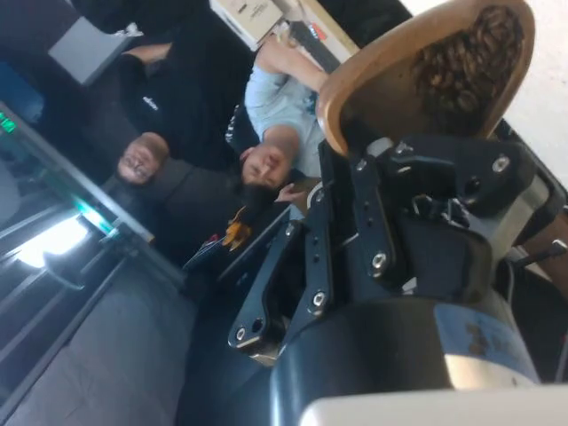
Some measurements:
**Question:** What is the distance between the camera and point <12, 130>? Reply in plain English.
**Answer:** The camera is 3.64 m from point <12, 130>.

**Question:** How far from the camera would you say point <36, 256> is? Reply in plain English.
**Answer:** It's roughly 2.93 m from the lens.

**Question:** So how far away from us is point <306, 142> in this picture? Reply in plain English.
**Answer:** Close to 1.83 m.

**Question:** Along the viewing direction, how far away is point <159, 224>? Reply in plain English.
**Answer:** Maybe 4.00 m.

**Question:** Range to point <54, 399>? Reply in plain English.
**Answer:** Close to 2.19 m.

**Question:** Is point <67, 122> out past 3 m from the camera?
**Answer:** Yes.

